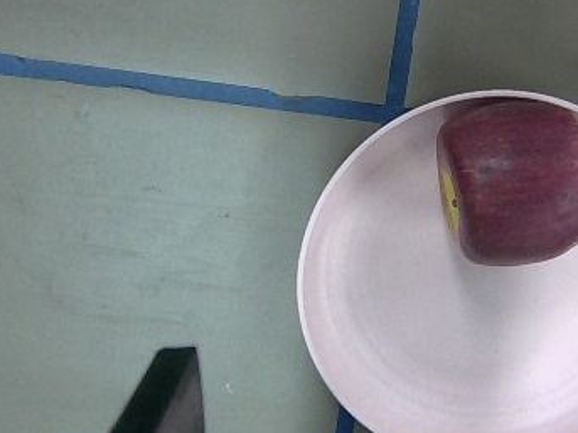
How far forward must the end effector still travel before its fingertips come level with the apple? Tell me briefly. Approximately 18.3 centimetres.
Looking at the gripper, is the apple off to its left or its right? Tell me briefly. For the apple, it's right.
